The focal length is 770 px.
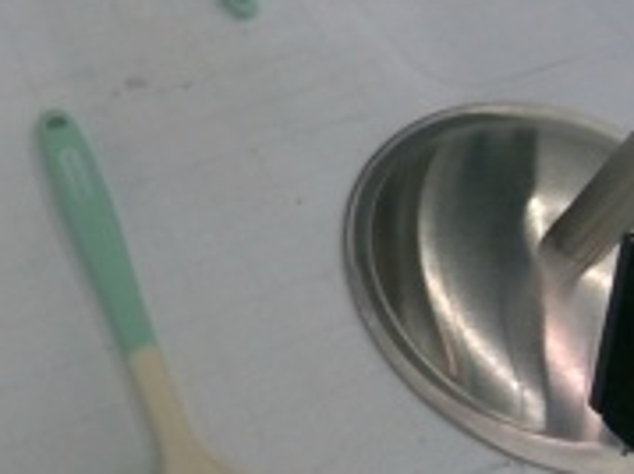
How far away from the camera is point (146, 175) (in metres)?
0.28

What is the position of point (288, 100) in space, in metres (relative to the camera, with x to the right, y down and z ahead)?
(-0.013, -0.055, 0.316)

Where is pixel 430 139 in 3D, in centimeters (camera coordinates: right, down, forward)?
(4.2, -3.8, 31.5)

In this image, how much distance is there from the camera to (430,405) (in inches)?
10.13

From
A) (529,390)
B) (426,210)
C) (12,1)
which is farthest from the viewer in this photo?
(12,1)

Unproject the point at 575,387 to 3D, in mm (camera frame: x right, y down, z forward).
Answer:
(79, 47, 266)

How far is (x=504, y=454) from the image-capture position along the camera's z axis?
25.4cm

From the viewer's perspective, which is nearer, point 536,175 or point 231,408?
point 231,408

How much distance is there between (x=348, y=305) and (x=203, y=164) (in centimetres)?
7.6

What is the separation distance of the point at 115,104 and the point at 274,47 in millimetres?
74

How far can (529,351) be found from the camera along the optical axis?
0.27m

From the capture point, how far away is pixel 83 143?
0.930 feet

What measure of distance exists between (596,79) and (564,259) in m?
0.10

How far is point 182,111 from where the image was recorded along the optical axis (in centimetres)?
30.2

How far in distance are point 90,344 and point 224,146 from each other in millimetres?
96

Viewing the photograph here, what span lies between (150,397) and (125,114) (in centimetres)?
11.7

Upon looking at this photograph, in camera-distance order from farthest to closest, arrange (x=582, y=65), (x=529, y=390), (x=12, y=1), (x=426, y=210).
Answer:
(x=582, y=65), (x=12, y=1), (x=426, y=210), (x=529, y=390)

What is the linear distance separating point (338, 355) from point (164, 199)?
0.272 ft

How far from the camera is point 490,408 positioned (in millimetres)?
257

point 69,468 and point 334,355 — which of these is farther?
point 334,355

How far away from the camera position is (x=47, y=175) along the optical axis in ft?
0.90

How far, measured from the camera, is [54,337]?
242 mm

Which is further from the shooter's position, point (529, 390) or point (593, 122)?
point (593, 122)
